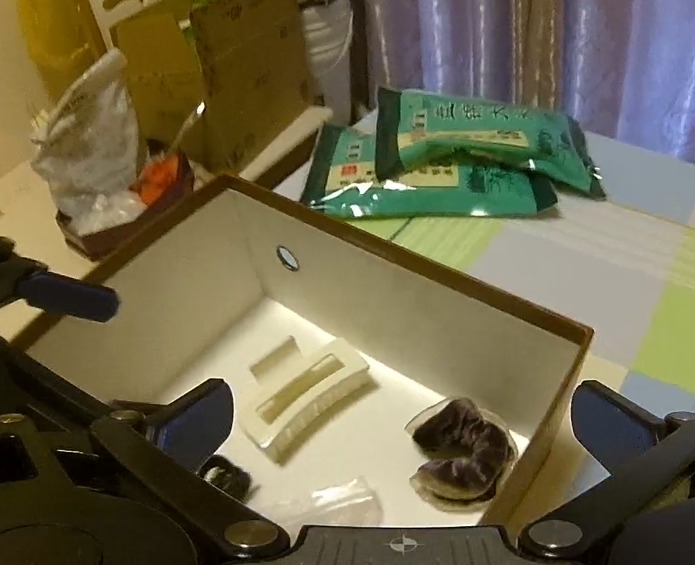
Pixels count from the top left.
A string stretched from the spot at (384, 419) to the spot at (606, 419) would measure 22 cm.
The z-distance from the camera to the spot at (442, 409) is 28 cm.
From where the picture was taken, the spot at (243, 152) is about 115 cm away.
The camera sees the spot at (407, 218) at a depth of 44 cm.
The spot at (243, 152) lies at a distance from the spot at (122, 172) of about 29 cm.
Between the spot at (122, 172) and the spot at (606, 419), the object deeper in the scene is the spot at (122, 172).
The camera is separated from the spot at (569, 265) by 37 cm.
